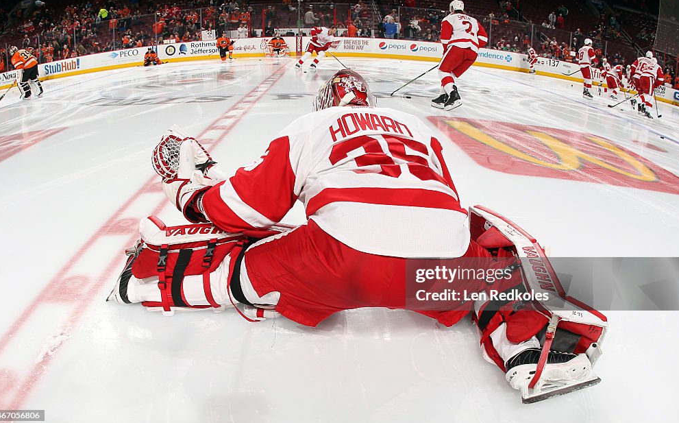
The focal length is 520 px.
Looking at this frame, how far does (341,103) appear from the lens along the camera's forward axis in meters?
2.08

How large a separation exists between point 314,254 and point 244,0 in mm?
19486

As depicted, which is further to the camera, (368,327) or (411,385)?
(368,327)

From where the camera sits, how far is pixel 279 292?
173 centimetres

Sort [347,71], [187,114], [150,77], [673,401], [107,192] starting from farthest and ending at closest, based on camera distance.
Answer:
1. [150,77]
2. [187,114]
3. [107,192]
4. [347,71]
5. [673,401]

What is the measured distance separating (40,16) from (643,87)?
1881 centimetres

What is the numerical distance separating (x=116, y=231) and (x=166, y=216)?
296 mm

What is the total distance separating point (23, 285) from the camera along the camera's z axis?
211 cm

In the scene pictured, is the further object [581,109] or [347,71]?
[581,109]

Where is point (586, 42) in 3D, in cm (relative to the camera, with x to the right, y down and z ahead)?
(572, -392, 1208)

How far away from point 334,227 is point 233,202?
385 mm

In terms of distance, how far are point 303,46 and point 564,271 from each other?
16.3 metres

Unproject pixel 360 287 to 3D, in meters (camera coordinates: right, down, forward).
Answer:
(0.06, 0.23, 1.59)

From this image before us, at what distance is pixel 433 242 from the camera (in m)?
1.57

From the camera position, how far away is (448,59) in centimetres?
783

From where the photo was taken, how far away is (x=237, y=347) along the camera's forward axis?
172 centimetres

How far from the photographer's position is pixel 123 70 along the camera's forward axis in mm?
13550

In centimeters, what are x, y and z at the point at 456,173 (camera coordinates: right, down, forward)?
(88, -29, 390)

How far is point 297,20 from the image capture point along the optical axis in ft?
59.3

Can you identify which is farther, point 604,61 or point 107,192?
point 604,61

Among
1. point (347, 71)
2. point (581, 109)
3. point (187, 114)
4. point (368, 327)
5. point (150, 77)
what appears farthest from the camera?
point (150, 77)

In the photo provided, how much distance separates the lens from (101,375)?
157 centimetres

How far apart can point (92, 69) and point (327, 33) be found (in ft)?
19.9
